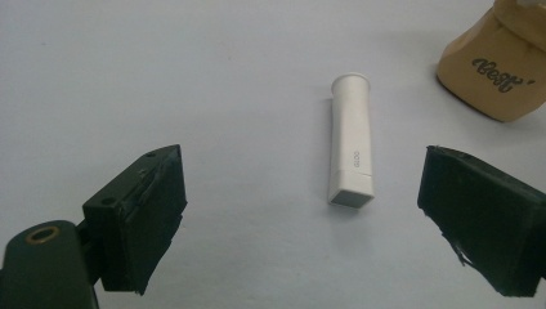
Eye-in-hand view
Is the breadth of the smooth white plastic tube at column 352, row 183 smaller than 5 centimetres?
Yes.

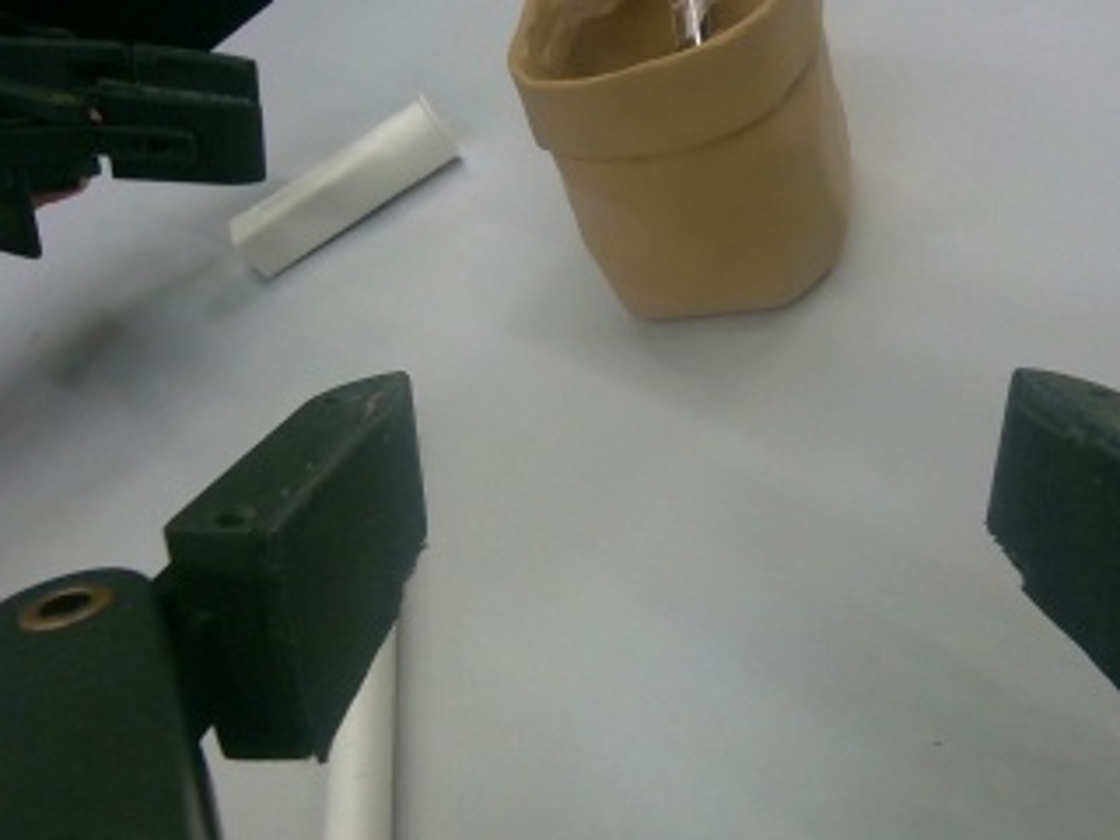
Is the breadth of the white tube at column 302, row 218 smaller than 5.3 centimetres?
Yes.

